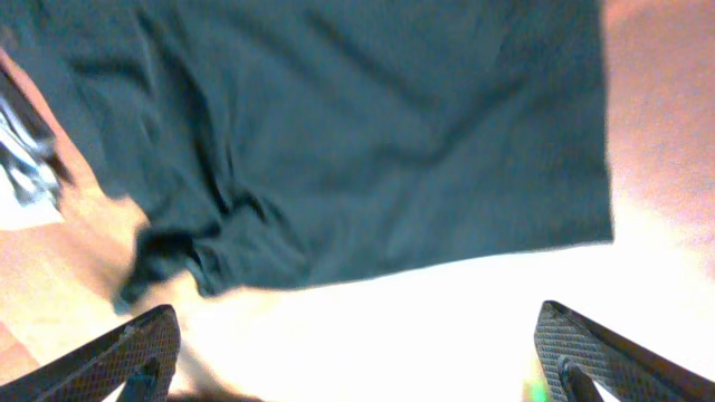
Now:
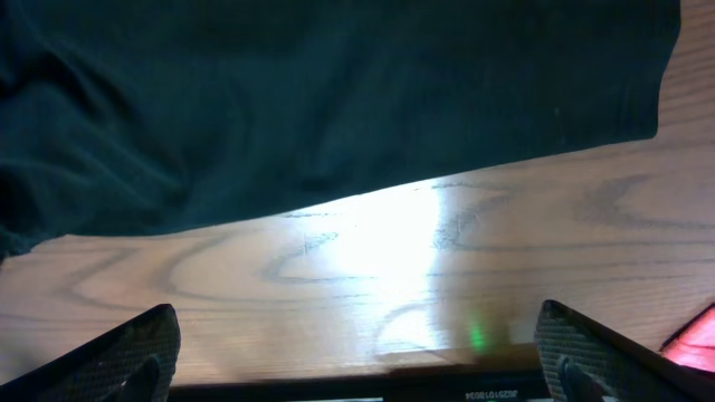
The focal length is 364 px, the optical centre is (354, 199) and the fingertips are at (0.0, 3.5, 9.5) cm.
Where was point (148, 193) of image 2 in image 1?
[289, 264]
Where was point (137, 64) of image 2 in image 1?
[290, 198]
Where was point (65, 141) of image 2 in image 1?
[251, 235]
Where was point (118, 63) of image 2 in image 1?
[280, 197]
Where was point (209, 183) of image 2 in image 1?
[324, 260]
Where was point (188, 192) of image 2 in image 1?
[311, 265]
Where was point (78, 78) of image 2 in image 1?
[261, 204]
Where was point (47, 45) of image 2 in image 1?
[248, 188]
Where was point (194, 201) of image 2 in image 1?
[315, 270]
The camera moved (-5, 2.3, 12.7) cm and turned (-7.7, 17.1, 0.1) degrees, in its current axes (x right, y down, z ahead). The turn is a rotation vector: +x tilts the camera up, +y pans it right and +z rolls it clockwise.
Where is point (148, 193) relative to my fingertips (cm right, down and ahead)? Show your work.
Same point in image 1: (289, 264)
Lens distortion: small
With the camera's turn undone = (289, 264) rotated by (7.7, -17.1, -0.1) degrees = (169, 218)
Disparity in y = 218 − 193 = 25 px
Pixels from centre = 218 − 199 = 19 px
Depth = (focal length × move down − pixels from centre × move ahead) ÷ disparity = (364 × 2.3 − 19 × 12.7) ÷ 25 = (837.2 − 241.3) ÷ 25 = 595.9 ÷ 25 = 23.8 cm
Right of the camera = (x − centre x) × depth ÷ focal length = (148 − 354) × 23.8 ÷ 364 = -13.5 cm
Down from the camera = (y − centre y) × depth ÷ focal length = (193 − 199) × 23.8 ÷ 364 = -0.4 cm
From the fingertips = (right, down, depth) − fingertips = (-13.5, -0.4, 23.8) − (0.0, 3.5, 9.5) = (-13.5, -3.9, 14.3) cm
Between the fingers? no
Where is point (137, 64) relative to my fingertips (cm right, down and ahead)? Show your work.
Same point in image 1: (290, 198)
Lens distortion: small
With the camera's turn undone = (290, 198) rotated by (7.7, -17.1, -0.1) degrees = (166, 146)
Disparity in y = 146 − 64 = 82 px
Pixels from centre = 146 − 199 = -53 px
Depth = (focal length × move down − pixels from centre × move ahead) ÷ disparity = (364 × 2.3 − (-53) × 12.7) ÷ 82 = (837.2 − (-673.1)) ÷ 82 = 1510.3 ÷ 82 = 18.4 cm
Right of the camera ≈ -11.1 cm
Down from the camera ≈ -6.9 cm
From the fingertips = (right, down, depth) − fingertips = (-11.1, -6.9, 18.4) − (0.0, 3.5, 9.5) = (-11.1, -10.4, 8.9) cm
Between the fingers? no
